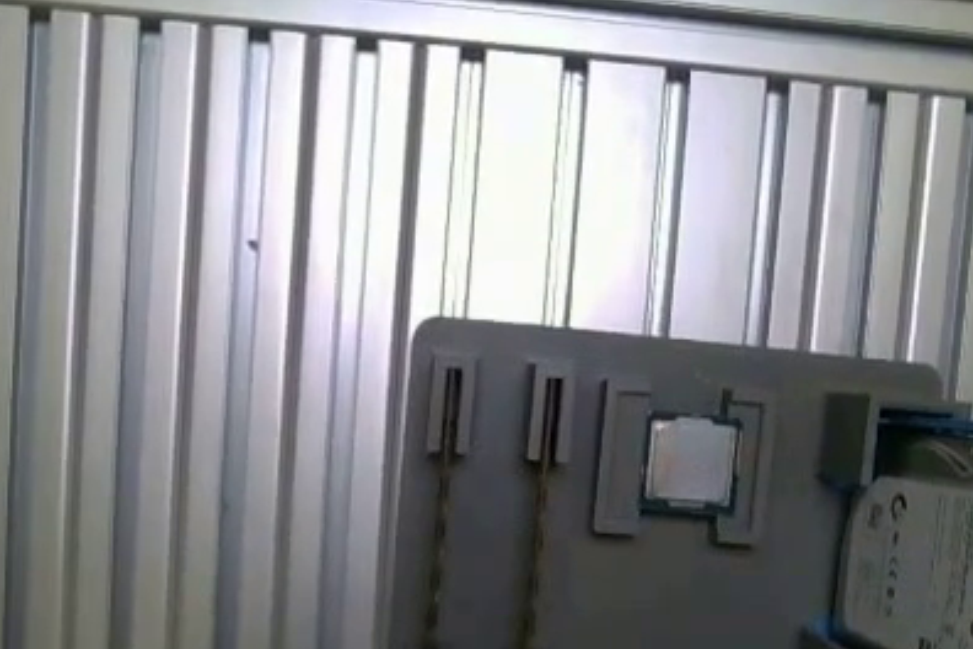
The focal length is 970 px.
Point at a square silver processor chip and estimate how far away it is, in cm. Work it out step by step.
Position in the image: (694, 451)
Endpoints: (686, 511), (696, 416)
Span in the image = √((696 - 686)² + (511 - 416)²) = 96 px
Real span ≈ 3.6 cm
Distance from the camera = focal length · real span / span in the image = 970 · 3.6 / 96 = 36.4 cm
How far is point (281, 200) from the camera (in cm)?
36.3
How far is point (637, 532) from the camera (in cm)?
37.0
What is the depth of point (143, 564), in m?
0.37
